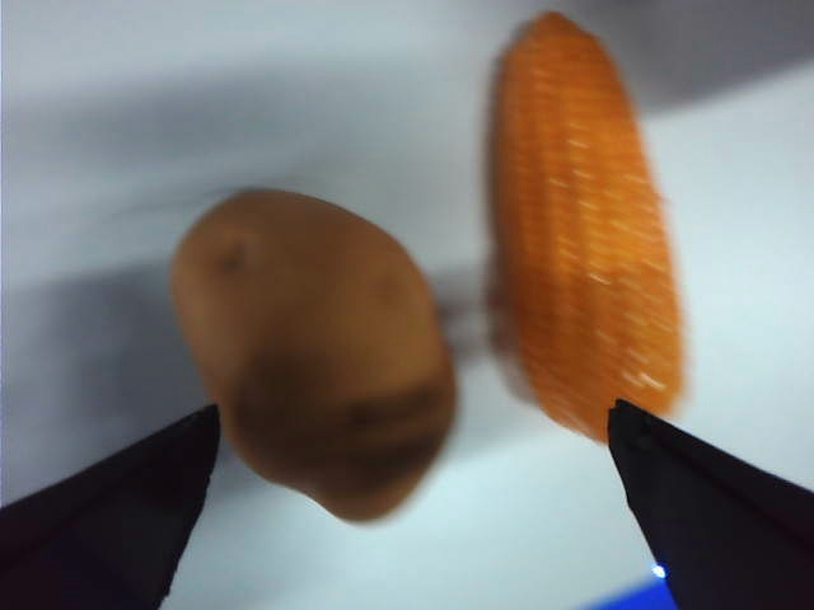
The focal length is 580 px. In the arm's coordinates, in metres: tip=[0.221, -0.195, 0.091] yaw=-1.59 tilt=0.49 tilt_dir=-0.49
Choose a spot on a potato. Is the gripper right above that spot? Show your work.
Potato: at (319, 350)
Where the gripper would land: (398, 412)
Error right in the picture: about -0.021 m
Error up in the picture: about 0.017 m
Picture right, in the arm's axes = (cos(yaw), sin(yaw)) = (cos(-1.59), sin(-1.59)) = (-0.019, -1.000)
Picture up, in the arm's axes = (-sin(yaw), cos(yaw)) = (1.000, -0.019)
Move = error right * picture right + error up * picture up = -0.021 * (-0.019, -1.000) + 0.017 * (1.000, -0.019) = (0.017, 0.021) m
New position = tip + move = (0.221, -0.195) + (0.017, 0.021) = (0.238, -0.174) m
Distance to move = sqrt(0.017^2 + 0.021^2) = 0.027 m
Lined up (within 0.02 m)? 0.027 >= 0.02, so no
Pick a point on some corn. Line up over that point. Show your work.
Corn: at (586, 254)
Where the gripper would land: (398, 412)
Error right in the picture: about 0.061 m
Error up in the picture: about 0.045 m
Picture right, in the arm's axes = (cos(yaw), sin(yaw)) = (cos(-1.59), sin(-1.59)) = (-0.019, -1.000)
Picture up, in the arm's axes = (-sin(yaw), cos(yaw)) = (1.000, -0.019)
Move = error right * picture right + error up * picture up = 0.061 * (-0.019, -1.000) + 0.045 * (1.000, -0.019) = (0.044, -0.062) m
New position = tip + move = (0.221, -0.195) + (0.044, -0.062) = (0.265, -0.257) m
Distance to move = sqrt(0.044^2 + (-0.062)^2) = 0.076 m
Lined up before moving (within 0.02 m)? 0.076 >= 0.02, so no
